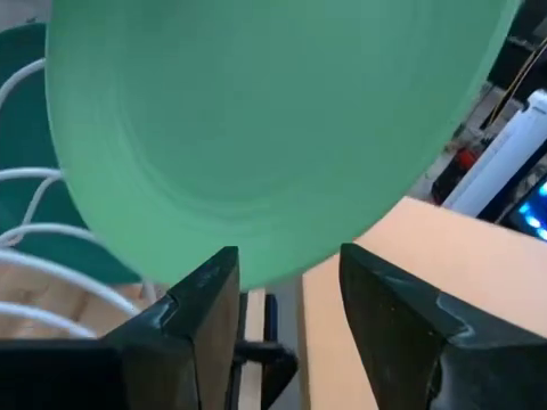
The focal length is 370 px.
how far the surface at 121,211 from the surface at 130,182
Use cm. I'd say 1.6 cm.
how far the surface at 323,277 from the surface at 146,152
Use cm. I'd say 38.2 cm.
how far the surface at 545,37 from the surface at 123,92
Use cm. I'd say 400.4 cm.
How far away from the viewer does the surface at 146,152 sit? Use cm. It's 18.7 cm away.
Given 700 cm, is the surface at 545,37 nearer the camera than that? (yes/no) Yes.
